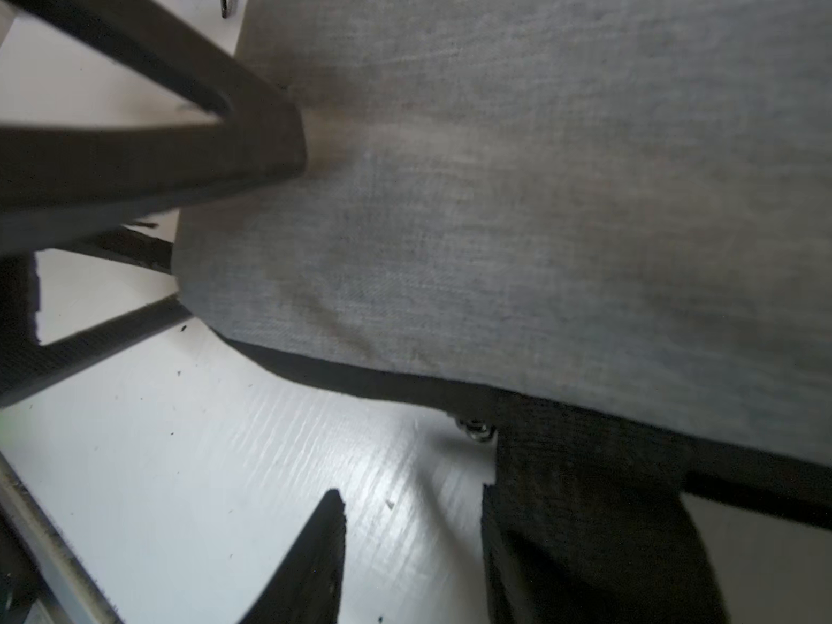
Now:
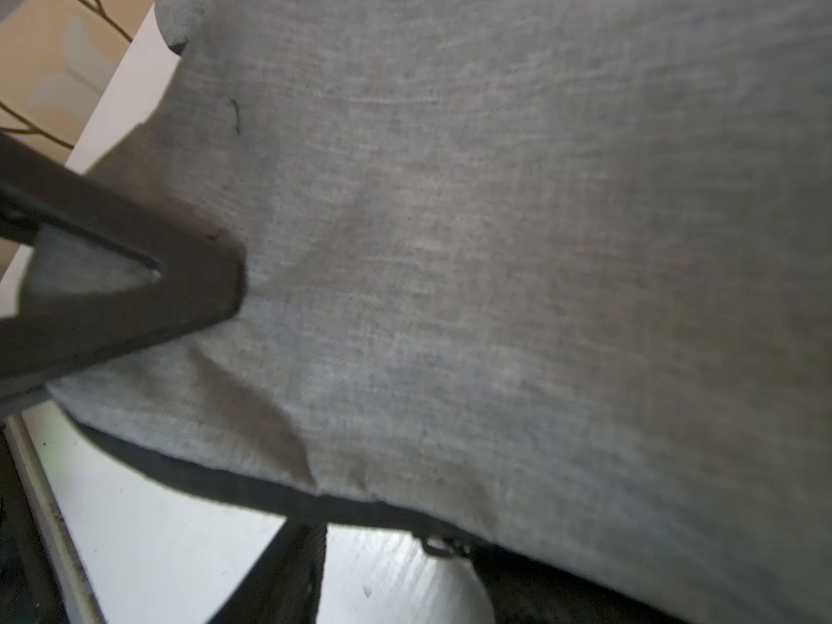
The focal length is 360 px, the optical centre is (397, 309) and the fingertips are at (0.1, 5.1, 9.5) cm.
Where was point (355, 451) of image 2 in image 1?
[413, 334]
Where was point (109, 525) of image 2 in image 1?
[86, 486]
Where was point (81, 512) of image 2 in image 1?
[47, 479]
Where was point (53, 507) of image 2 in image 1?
[11, 477]
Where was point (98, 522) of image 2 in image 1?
[69, 485]
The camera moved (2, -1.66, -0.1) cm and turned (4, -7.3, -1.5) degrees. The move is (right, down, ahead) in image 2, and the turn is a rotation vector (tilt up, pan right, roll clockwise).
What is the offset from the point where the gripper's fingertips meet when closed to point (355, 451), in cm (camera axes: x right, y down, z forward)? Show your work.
Same point in image 1: (413, 334)
Lens distortion: small
With the camera's turn undone = (413, 334) rotated by (-4, 7.3, 1.5) degrees = (459, 361)
Disparity in x = 459 − 355 = 104 px
Pixels from centre = 459 − 397 = 62 px
Depth = (focal length × move right − pixels from centre × move ahead) / disparity = (360 × 2 − 62 × (-0.1)) / 104 = (720 − (-6.2)) / 104 = 726.2 / 104 = 7.0 cm
Right of the camera ≈ -0.8 cm
Down from the camera ≈ 2.6 cm
Offset = (right, down, depth) − fingertips = (-0.8, 2.6, 7.0) − (0.1, 5.1, 9.5) = (-0.9, -2.5, -2.5) cm
Between the fingers? no
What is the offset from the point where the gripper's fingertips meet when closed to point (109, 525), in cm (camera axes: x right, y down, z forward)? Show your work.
Same point in image 1: (86, 486)
Lens distortion: small
With the camera's turn undone = (86, 486) rotated by (-4, 7.3, 1.5) degrees = (145, 492)
Disparity in x = 145 − 109 = 36 px
Pixels from centre = 145 − 397 = -252 px
Depth = (focal length × move right − pixels from centre × move ahead) / disparity = (360 × 2 − (-252) × (-0.1)) / 36 = (720 − 25.2) / 36 = 694.8 / 36 = 19.3 cm
Right of the camera ≈ -15.5 cm
Down from the camera ≈ 10.8 cm
Offset = (right, down, depth) − fingertips = (-15.5, 10.8, 19.3) − (0.1, 5.1, 9.5) = (-15.6, 5.7, 9.8) cm
Between the fingers? no
